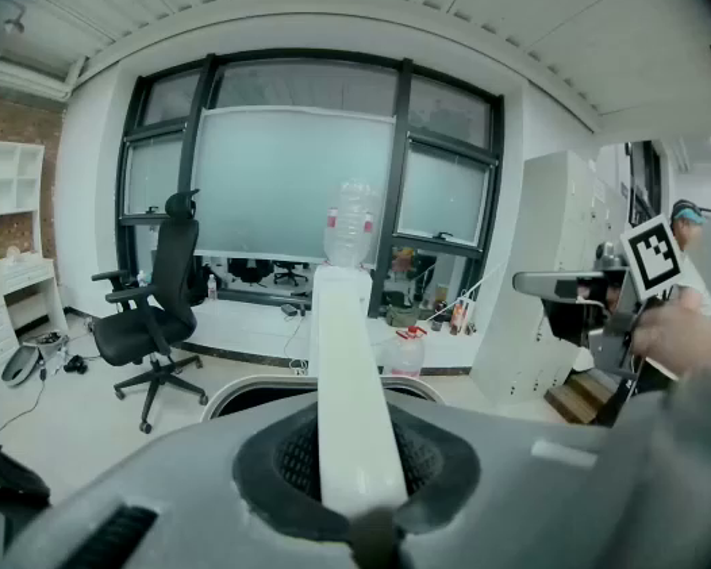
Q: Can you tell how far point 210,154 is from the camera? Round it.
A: 1.3 m.
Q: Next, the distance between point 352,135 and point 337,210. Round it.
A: Estimated: 0.9 m.
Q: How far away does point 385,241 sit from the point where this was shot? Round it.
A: 1.6 m.
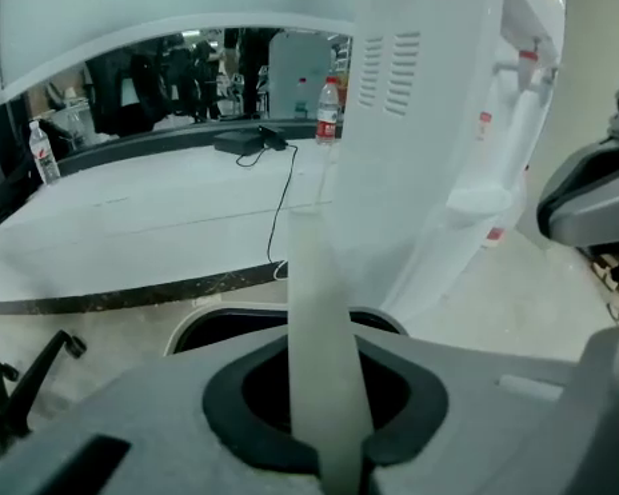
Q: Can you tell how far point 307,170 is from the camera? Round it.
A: 0.5 m.
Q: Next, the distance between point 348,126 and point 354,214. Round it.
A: Estimated: 0.2 m.
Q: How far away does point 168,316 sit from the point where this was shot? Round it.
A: 0.6 m.
